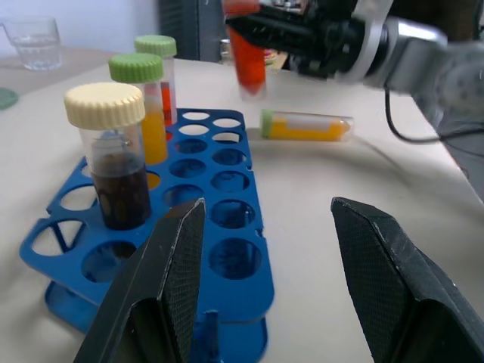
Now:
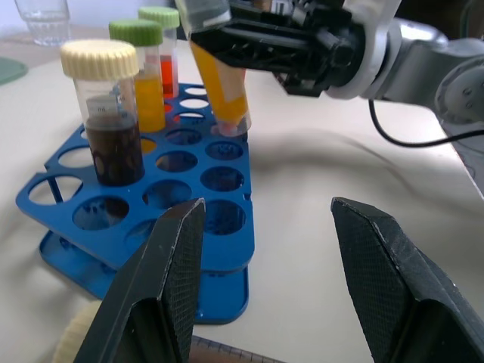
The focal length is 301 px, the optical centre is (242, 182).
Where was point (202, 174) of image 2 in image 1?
[209, 209]
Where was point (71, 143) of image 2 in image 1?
[73, 182]
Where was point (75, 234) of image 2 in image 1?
[85, 288]
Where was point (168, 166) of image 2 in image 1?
[174, 201]
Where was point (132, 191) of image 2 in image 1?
[140, 234]
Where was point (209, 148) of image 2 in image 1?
[215, 179]
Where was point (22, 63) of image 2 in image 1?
[12, 91]
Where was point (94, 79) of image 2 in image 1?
[101, 128]
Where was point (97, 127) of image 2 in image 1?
[103, 174]
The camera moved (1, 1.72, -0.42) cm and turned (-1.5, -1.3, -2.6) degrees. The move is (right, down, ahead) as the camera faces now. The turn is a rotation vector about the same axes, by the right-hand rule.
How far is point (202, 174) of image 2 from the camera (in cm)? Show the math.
Match in image 1: (209, 209)
Lens distortion: small
With the camera's turn undone = (209, 209) rotated by (1.5, 1.3, 2.6) degrees = (215, 200)
Shift in y = 200 − 174 = 26 px
Pixels from centre = 200 − 182 = 18 px
Depth = (focal length × move down − pixels from centre × move ahead) ÷ shift = (301 × 1.72 − 18 × (-0.42)) ÷ 26 = (517.72 − (-7.56)) ÷ 26 = 525.28 ÷ 26 = 20.2 cm
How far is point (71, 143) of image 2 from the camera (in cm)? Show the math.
Match in image 1: (73, 182)
Lens distortion: small
With the camera's turn undone = (73, 182) rotated by (1.5, 1.3, 2.6) degrees = (82, 167)
Shift in y = 167 − 143 = 24 px
Pixels from centre = 167 − 182 = -15 px
Depth = (focal length × move down − pixels from centre × move ahead) ÷ shift = (301 × 1.72 − (-15) × (-0.42)) ÷ 24 = (517.72 − 6.3) ÷ 24 = 511.42 ÷ 24 = 21.3 cm
